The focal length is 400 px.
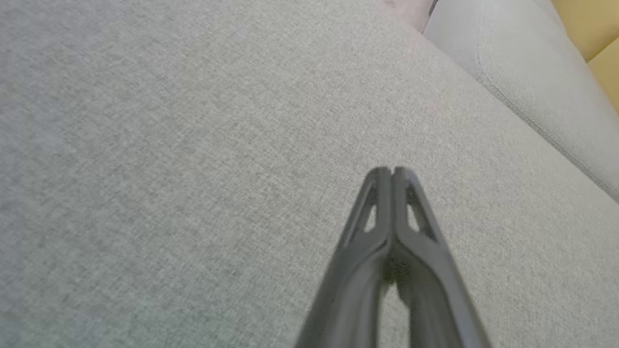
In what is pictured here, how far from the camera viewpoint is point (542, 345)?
20.7cm

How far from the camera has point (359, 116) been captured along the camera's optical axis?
243 millimetres

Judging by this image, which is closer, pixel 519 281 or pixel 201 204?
pixel 201 204

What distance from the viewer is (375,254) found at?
0.245ft

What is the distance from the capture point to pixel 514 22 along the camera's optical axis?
84.6cm

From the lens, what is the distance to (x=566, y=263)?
261 mm

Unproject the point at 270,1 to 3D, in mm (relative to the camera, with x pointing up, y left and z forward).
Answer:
(119, 26, 279)

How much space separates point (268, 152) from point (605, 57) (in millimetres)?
1647

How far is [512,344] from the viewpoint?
7.81 inches

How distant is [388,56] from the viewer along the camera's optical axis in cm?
31.8

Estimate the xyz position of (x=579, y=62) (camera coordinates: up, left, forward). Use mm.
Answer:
(320, -771, 1013)

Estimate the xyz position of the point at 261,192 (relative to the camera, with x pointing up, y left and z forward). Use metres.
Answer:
(-0.008, 0.020, 0.183)

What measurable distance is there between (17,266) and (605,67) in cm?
167.7

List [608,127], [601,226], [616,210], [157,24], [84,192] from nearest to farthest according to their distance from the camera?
[84,192] < [157,24] < [601,226] < [616,210] < [608,127]

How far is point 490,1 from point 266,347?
3.383 feet

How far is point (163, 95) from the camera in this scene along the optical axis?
7.44 inches

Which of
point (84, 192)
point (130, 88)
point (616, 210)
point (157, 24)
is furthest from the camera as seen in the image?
point (616, 210)

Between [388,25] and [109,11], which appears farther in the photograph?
[388,25]

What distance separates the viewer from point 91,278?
0.142m

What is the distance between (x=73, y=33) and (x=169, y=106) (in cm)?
5.2

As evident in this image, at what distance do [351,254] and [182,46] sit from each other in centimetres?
17.2

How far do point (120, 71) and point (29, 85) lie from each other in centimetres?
3.3

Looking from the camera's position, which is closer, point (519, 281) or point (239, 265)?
point (239, 265)
